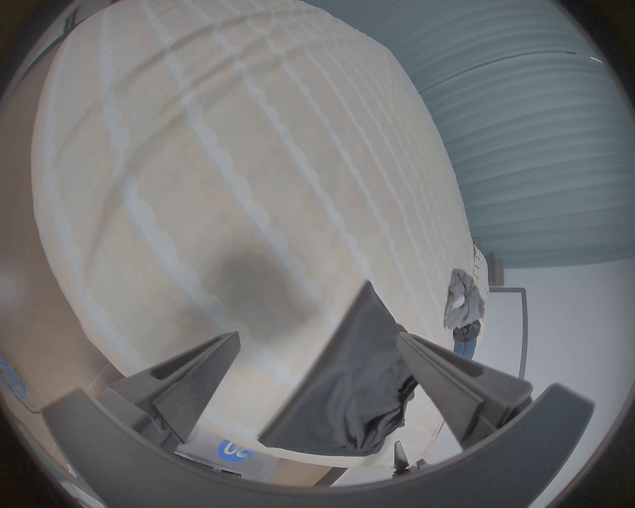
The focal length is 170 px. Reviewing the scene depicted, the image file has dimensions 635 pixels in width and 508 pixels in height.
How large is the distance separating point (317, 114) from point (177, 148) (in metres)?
0.173

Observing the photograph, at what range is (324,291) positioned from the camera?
177 mm

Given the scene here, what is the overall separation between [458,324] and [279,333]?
57.4cm

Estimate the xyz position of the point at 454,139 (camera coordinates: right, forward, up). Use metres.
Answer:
(1.031, 0.915, 0.860)

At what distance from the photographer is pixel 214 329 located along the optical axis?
112 mm

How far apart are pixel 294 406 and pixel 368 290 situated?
0.515 feet

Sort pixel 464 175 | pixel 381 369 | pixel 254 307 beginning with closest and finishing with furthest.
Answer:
pixel 254 307 < pixel 381 369 < pixel 464 175

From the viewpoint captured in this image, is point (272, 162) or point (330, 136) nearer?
point (272, 162)

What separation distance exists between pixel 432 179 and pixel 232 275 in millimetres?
602

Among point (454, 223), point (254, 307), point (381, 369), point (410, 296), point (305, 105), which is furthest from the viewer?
point (454, 223)

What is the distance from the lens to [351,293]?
0.200m

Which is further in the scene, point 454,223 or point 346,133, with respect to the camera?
point 454,223

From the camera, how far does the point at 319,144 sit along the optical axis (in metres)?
0.186

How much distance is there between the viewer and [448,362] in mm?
52

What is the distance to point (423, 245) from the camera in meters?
0.347

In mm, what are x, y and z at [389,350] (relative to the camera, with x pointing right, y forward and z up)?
(109, 224, -143)

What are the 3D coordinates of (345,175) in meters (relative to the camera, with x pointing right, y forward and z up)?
(0.036, 0.208, 0.102)

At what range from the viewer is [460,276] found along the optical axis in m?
0.495

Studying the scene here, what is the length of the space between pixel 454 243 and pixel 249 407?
78.3 centimetres

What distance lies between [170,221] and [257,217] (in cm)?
6.9

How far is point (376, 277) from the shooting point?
0.233m

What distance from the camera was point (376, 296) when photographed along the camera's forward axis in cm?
22.0

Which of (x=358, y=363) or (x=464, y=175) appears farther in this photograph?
(x=464, y=175)
